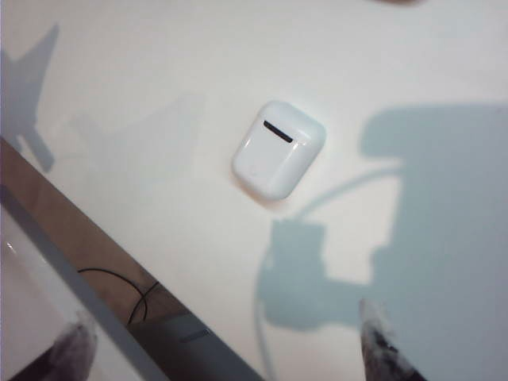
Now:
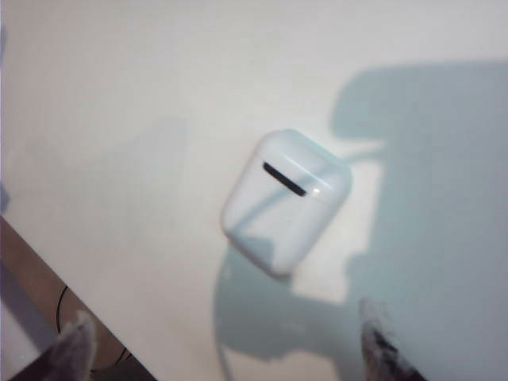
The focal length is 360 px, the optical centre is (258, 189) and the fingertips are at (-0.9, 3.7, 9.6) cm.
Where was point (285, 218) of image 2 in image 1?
[278, 158]
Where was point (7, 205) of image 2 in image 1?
[51, 166]
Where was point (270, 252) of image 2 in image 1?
[267, 182]
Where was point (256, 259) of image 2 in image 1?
[257, 189]
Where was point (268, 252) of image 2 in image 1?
[266, 182]
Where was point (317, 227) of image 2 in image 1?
[300, 165]
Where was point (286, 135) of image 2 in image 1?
[281, 105]
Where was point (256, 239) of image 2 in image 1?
[257, 174]
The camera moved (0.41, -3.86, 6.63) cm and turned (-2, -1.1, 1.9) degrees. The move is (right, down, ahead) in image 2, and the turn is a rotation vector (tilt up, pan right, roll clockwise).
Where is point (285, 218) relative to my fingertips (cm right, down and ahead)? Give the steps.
Same point in image 1: (278, 158)
Lens distortion: small
Without the rotation = (278, 158) rotated by (2, 1.1, -1.9) degrees = (284, 144)
Shift in y = 144 - 218 = -74 px
Pixels from centre = 144 - 189 = -45 px
Depth = (focal length * move down - pixels from centre * move ahead) / shift = (360 * (-3.86) - (-45) * 6.63) / (-74) = (-1389.6 - (-298.35)) / (-74) = -1091.25 / (-74) = 14.7 cm
Right of the camera = (x - centre x) * depth / focal length = (285 - 258) * 14.7 / 360 = 1.1 cm
Down from the camera = (y - centre y) * depth / focal length = (218 - 189) * 14.7 / 360 = 1.2 cm
Offset = (right, down, depth) - fingertips = (1.1, 1.2, 14.7) - (-0.9, 3.7, 9.6) = (2.0, -2.5, 5.1) cm
If I closed now, would that point be between the fingertips? no
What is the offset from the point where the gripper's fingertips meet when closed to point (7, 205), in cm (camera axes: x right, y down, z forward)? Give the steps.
Same point in image 1: (51, 166)
Lens distortion: small
Without the rotation = (51, 166) rotated by (2, 1.1, -1.9) degrees = (59, 160)
Shift in x = 59 - 7 = 52 px
Pixels from centre = 59 - 258 = -199 px
Depth = (focal length * move right - pixels from centre * move ahead) / shift = (360 * 0.41 - (-199) * 6.63) / 52 = (147.6 - (-1319.37)) / 52 = 1466.97 / 52 = 28.2 cm
Right of the camera = (x - centre x) * depth / focal length = (7 - 258) * 28.2 / 360 = -19.7 cm
Down from the camera = (y - centre y) * depth / focal length = (205 - 189) * 28.2 / 360 = 1.3 cm
Offset = (right, down, depth) - fingertips = (-19.7, 1.3, 28.2) - (-0.9, 3.7, 9.6) = (-18.8, -2.4, 18.6) cm
If I closed now, would that point be between the fingertips? no
